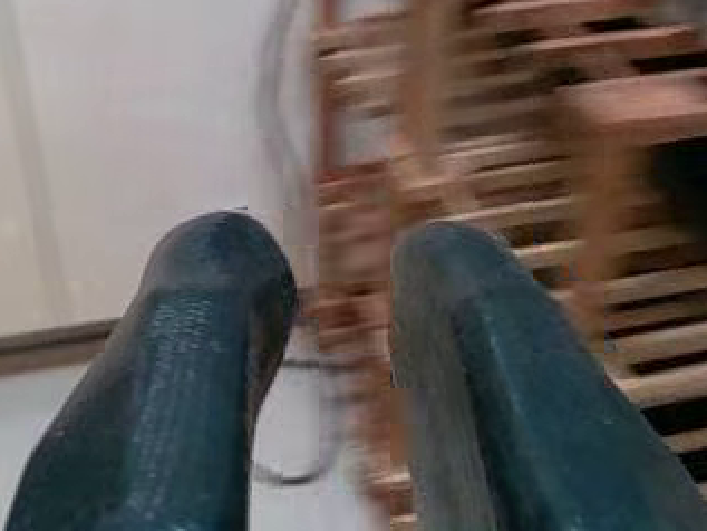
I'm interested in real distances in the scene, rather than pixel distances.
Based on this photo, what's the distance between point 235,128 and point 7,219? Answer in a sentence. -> Measured in 3D, the distance from point 235,128 to point 7,219 is 26.1cm.
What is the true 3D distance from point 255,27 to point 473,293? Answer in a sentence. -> distance from point 255,27 to point 473,293 is roughly 83.1cm
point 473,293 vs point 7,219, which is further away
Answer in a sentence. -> Given point 473,293 and point 7,219, the farther one from the lens is point 7,219.
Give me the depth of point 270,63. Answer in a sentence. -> Seen from the camera, point 270,63 lies at a depth of 90.0cm.
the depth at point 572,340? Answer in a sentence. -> Point 572,340 appears at a camera distance of 7.7cm.
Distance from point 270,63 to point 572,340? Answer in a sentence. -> The real-world distance between point 572,340 and point 270,63 is approximately 85.5cm.
